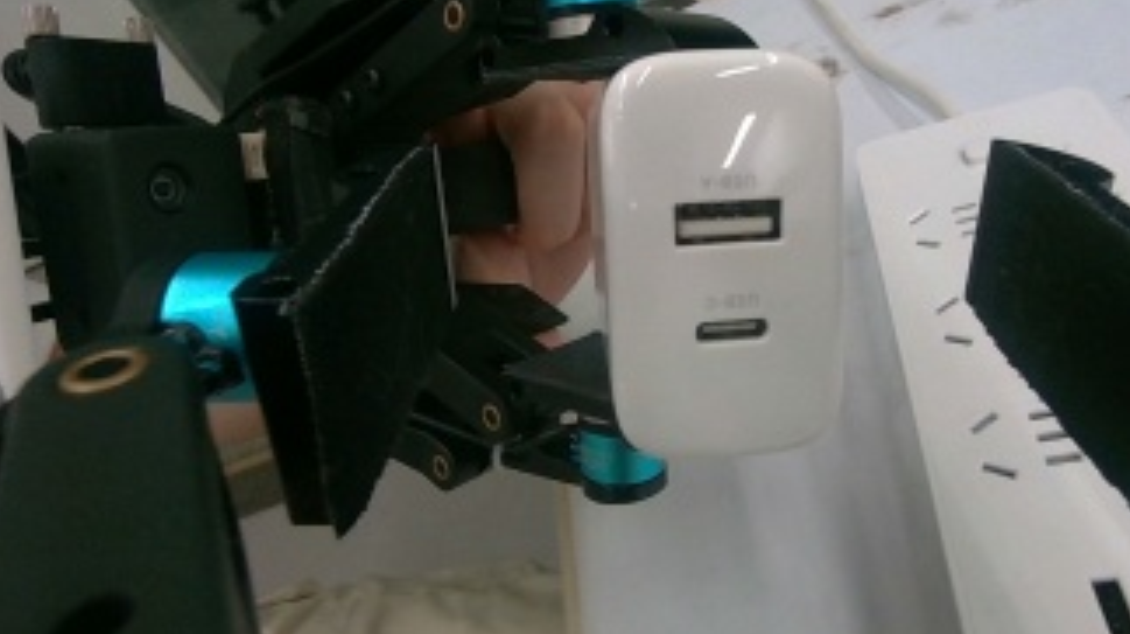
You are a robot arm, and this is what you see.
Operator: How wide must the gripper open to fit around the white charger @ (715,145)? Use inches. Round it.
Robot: 1 inch
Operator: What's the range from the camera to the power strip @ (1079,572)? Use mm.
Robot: 154 millimeters
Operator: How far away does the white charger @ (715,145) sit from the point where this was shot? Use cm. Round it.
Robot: 9 centimeters
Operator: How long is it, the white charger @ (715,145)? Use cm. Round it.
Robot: 5 centimeters
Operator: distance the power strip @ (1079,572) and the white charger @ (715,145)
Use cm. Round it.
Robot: 13 centimeters
